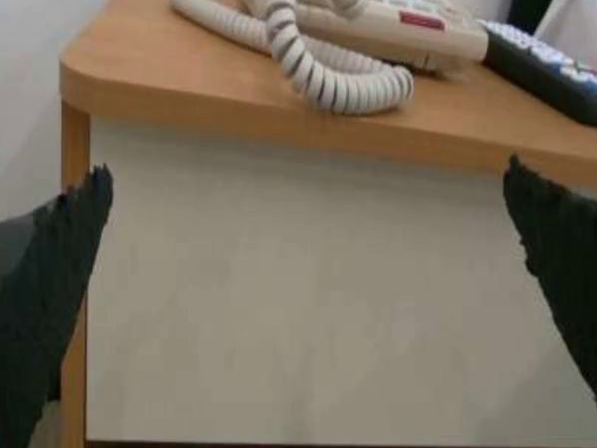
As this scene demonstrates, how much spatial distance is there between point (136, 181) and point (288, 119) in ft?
0.24

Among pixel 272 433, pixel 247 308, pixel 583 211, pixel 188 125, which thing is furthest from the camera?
pixel 272 433

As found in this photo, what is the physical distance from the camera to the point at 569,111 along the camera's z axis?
1.011ft

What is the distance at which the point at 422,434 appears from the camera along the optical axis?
1.060ft

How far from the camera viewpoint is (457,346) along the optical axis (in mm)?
297

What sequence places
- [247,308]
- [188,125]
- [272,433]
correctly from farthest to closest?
1. [272,433]
2. [247,308]
3. [188,125]

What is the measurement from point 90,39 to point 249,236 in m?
0.11

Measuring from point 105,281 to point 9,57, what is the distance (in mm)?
360

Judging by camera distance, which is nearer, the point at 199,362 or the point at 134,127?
the point at 134,127

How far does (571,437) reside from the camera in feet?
1.16

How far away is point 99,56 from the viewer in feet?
0.69

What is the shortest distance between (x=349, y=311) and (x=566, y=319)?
0.17 m

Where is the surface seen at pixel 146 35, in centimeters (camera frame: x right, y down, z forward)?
(-8.4, -7.8, 25.9)

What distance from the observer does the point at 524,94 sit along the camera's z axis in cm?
33.2

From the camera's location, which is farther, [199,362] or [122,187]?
[199,362]

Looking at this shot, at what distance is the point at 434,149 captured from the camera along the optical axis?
22.7 cm

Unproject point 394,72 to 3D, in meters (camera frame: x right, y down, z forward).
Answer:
(0.044, -0.052, 0.223)

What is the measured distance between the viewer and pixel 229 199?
0.23m

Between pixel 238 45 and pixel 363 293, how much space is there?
0.13m

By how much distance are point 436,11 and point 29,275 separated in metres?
0.29

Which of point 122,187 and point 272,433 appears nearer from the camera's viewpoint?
point 122,187

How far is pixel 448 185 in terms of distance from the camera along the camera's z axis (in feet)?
0.81

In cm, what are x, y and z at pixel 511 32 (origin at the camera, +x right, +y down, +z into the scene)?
(17.5, -11.9, 40.3)
